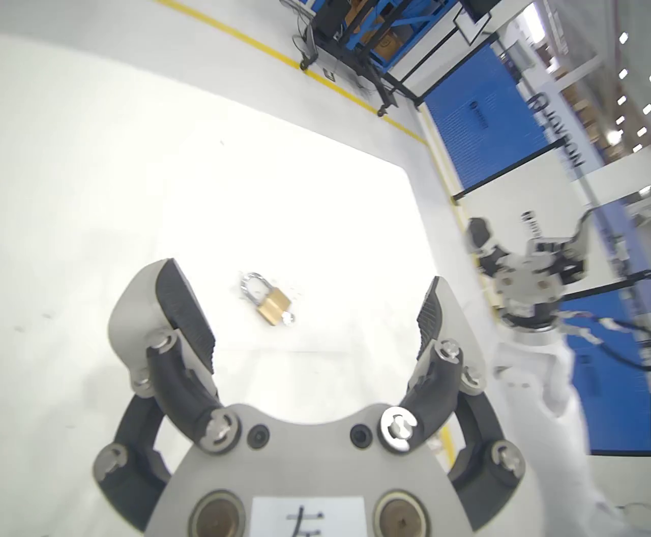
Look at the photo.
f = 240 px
How wide must the gripper open to fit around the padlock in cm?
=> 4 centimeters.
Need to know how long the padlock is before moving on. I need it in cm.
=> 10 centimeters.
Tell me the distance from the viewpoint to the padlock. I need it in cm.
=> 35 centimeters.
